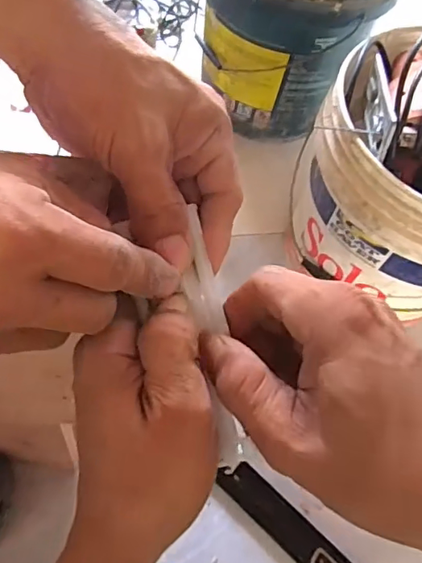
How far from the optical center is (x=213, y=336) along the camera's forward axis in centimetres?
23.3

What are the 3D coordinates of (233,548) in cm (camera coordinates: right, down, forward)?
(2.4, 30.3, 63.0)

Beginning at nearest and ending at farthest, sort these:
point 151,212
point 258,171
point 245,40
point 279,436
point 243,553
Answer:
point 279,436 < point 151,212 < point 243,553 < point 245,40 < point 258,171

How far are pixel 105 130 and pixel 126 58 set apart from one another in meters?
0.03

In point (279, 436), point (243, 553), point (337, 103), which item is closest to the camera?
point (279, 436)

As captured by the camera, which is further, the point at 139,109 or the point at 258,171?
the point at 258,171

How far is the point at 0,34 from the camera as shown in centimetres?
21.6

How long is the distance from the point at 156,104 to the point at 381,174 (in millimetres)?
342

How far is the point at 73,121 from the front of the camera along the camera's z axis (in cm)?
21.5

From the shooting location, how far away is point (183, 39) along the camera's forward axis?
100.1 centimetres

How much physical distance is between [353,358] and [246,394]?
0.152 feet

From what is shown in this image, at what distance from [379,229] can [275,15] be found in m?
0.35

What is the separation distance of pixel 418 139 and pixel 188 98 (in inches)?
13.87

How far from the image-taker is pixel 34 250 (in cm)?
16.8

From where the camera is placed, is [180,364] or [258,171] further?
[258,171]

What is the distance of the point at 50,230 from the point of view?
0.560 ft

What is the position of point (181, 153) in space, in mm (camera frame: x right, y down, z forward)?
(-14, -62, 238)

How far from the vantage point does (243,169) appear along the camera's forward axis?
0.97 meters

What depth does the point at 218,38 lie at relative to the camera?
75.0cm

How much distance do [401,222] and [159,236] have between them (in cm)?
35.4

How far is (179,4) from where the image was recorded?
1043mm

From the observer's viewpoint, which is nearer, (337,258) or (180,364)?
(180,364)

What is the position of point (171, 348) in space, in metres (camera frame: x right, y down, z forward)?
(-0.017, 0.027, 0.212)
